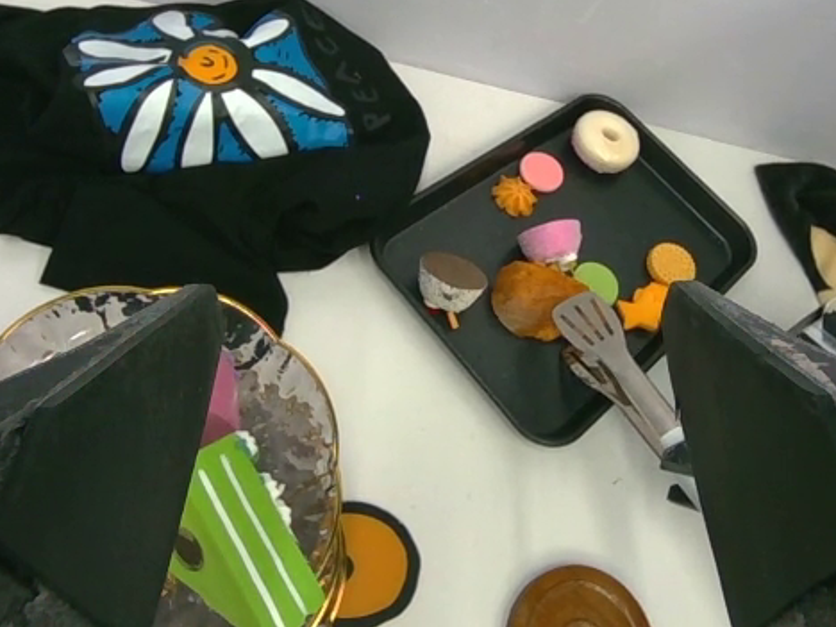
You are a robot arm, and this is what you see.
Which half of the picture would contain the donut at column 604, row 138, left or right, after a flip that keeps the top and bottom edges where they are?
left
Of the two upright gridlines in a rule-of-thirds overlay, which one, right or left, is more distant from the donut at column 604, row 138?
left
